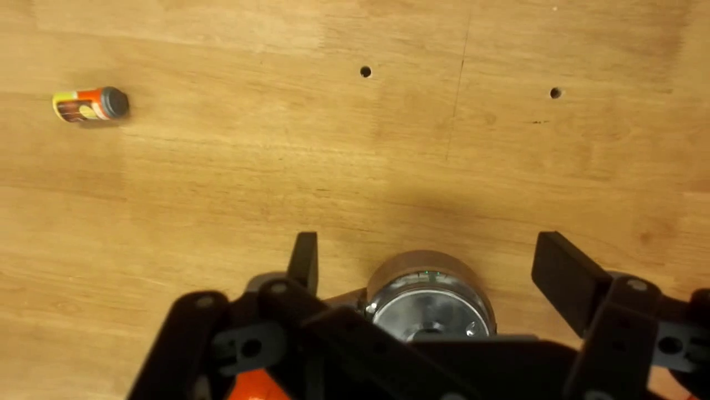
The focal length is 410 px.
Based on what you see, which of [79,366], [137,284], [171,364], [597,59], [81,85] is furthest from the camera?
[79,366]

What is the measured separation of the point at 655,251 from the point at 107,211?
519mm

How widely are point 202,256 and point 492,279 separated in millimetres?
285

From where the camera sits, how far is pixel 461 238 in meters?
0.376

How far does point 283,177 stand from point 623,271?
32.2cm

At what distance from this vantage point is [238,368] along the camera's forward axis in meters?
0.111

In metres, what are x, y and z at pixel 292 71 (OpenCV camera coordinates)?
(-0.056, -0.115, 0.357)

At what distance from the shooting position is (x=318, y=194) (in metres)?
0.381

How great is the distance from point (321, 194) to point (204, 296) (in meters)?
0.278

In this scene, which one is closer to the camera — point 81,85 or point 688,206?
point 688,206

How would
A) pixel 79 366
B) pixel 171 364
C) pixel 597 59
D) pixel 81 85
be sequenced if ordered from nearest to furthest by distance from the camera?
pixel 171 364
pixel 597 59
pixel 81 85
pixel 79 366

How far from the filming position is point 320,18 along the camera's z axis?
344 mm

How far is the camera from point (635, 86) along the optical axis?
33.0cm

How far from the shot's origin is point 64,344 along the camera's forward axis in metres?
0.456

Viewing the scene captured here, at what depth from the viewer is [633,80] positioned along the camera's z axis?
1.079 ft

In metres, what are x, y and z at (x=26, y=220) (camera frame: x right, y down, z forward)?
(-0.343, 0.019, 0.424)

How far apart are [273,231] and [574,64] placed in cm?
30.0

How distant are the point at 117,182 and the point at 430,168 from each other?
0.304m

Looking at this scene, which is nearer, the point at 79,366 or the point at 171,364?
the point at 171,364

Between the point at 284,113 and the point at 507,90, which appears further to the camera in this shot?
the point at 284,113

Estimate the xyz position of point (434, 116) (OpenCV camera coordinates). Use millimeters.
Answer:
(68, -74, 352)

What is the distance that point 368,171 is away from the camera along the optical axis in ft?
1.215

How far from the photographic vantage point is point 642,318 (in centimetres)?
9.4
